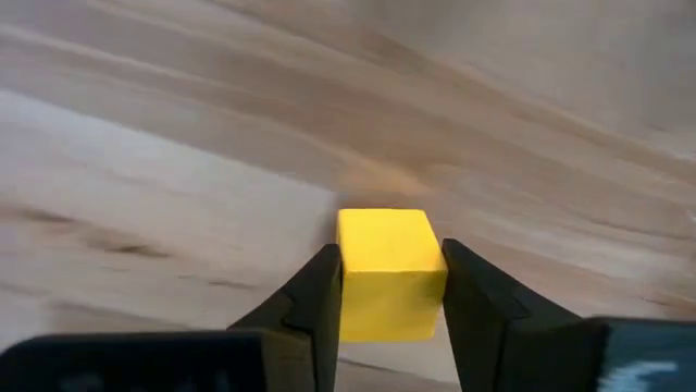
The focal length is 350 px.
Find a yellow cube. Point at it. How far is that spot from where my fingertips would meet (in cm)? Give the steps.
Where the fingertips would meet: pixel (388, 256), depth ≈ 10.9 cm
Yellow cube: pixel (395, 267), depth ≈ 9.1 cm
Ahead = object depth − fingertip depth = 9.1 − 10.9 = -1.8 cm
Right of the fingertips ≈ 0.0 cm
Down from the fingertips ≈ 0.0 cm
Total distance = √(ahead² + right² + down²) = √((-1.8)² + 0.0² + 0.0²) = 1.8 cm
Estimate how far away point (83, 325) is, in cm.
16.3
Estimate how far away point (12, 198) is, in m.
0.128
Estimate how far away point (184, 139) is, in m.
0.116
